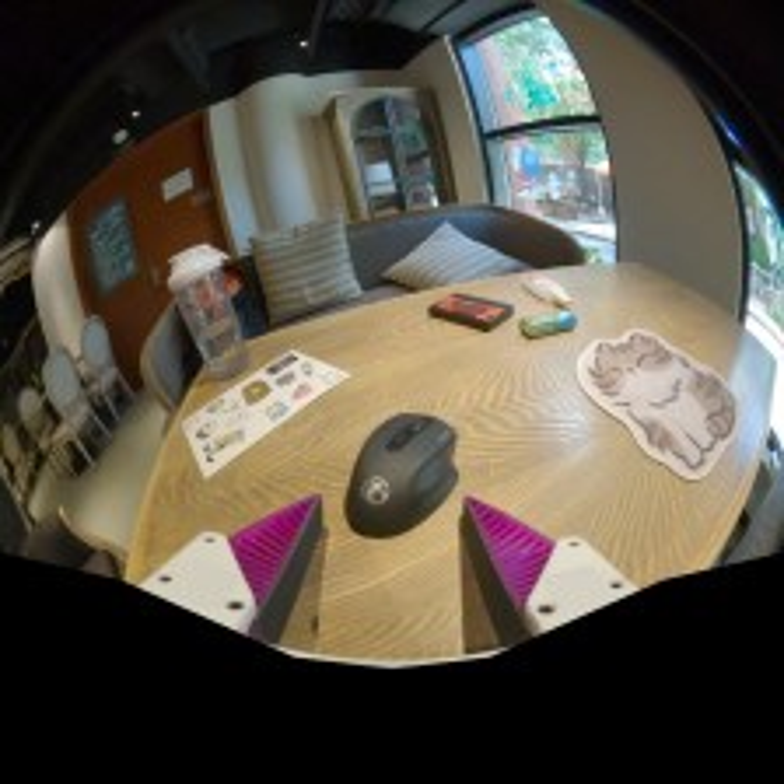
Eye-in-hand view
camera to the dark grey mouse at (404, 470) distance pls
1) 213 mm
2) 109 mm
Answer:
1
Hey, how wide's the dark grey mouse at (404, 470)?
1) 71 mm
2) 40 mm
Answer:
1
